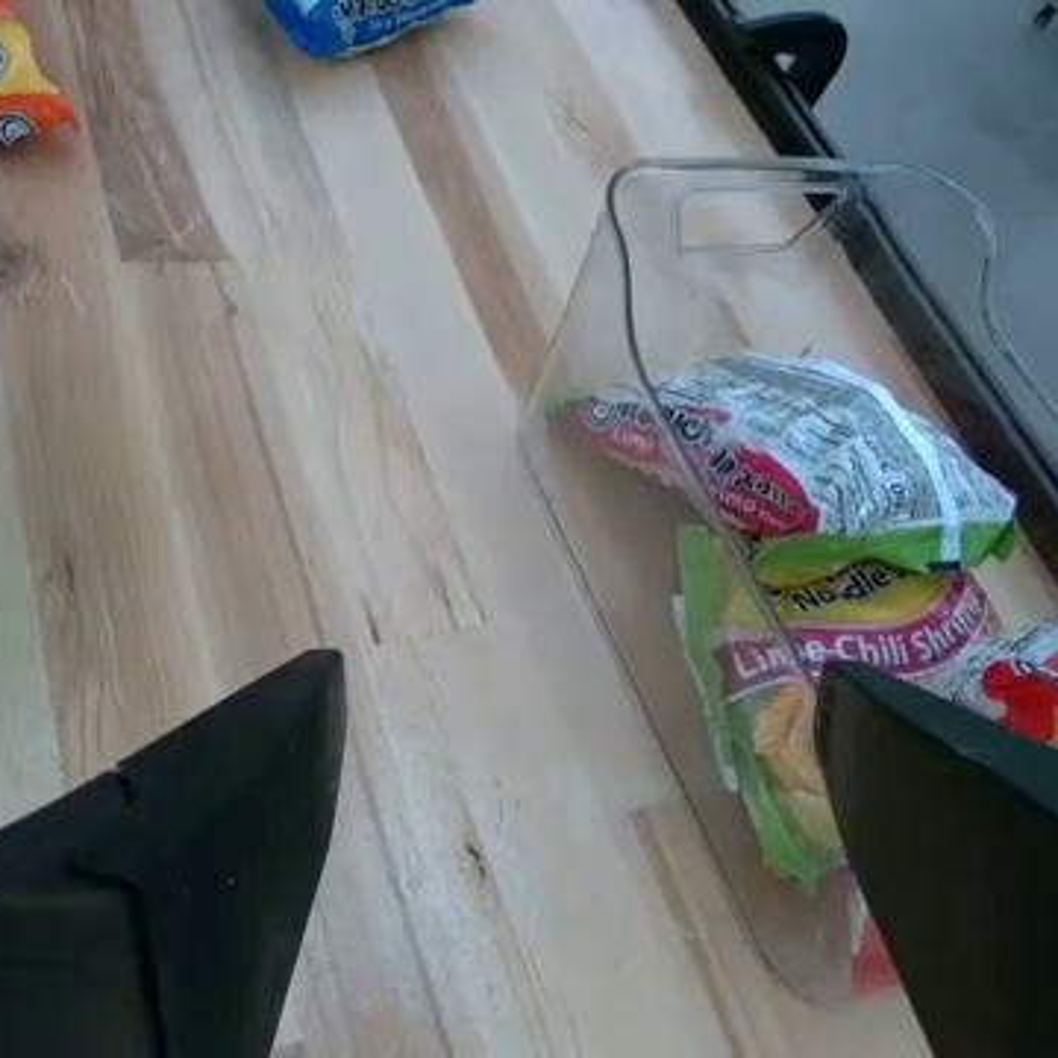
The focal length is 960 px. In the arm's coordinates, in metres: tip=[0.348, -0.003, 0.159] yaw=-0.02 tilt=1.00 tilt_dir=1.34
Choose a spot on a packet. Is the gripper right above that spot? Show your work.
Packet: at (833, 471)
Going straight down, the gripper lands at: (328, 972)
Offset right in the picture ≈ 0.124 m
Offset up in the picture ≈ 0.134 m
Picture right, in the arm's axes = (cos(yaw), sin(yaw)) = (cos(-0.02), sin(-0.02)) = (1.000, -0.020)
Picture up, in the arm's axes = (-sin(yaw), cos(yaw)) = (0.020, 1.000)
Move = offset right · picture right + offset up · picture up = 0.124 · (1.000, -0.020) + 0.134 · (0.020, 1.000) = (0.127, 0.132) m
Goal = tip + move = (0.348, -0.003) + (0.127, 0.132) = (0.475, 0.129) m
Length of the move = √(0.127² + 0.132²) = 0.183 m
Lined up (within 0.02 m)? 0.183 ≥ 0.02, so no
